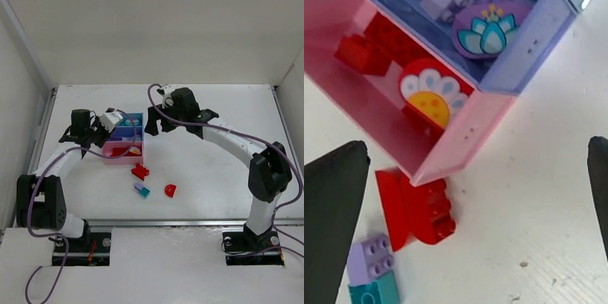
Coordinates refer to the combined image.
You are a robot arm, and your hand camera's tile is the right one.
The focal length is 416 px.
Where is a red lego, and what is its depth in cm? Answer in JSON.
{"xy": [416, 209], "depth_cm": 30.6}
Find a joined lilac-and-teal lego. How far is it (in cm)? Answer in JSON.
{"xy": [369, 277], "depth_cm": 32.1}
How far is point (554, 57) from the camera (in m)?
0.305
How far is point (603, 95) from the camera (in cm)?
29.1
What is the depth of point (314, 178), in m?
0.107
